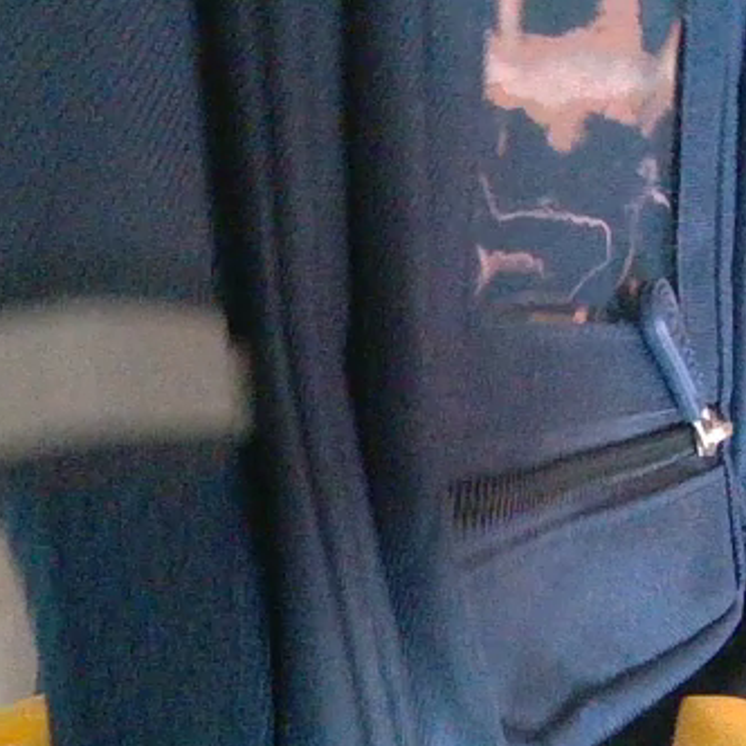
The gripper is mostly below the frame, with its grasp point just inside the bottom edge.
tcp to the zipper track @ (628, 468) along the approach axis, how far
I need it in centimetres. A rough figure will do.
Approximately 9 centimetres
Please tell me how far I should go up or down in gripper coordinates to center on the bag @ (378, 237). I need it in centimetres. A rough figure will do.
4 centimetres up
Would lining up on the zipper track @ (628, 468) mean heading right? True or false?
True
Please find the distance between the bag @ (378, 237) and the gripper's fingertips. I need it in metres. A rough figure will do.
Approximately 0.06 metres
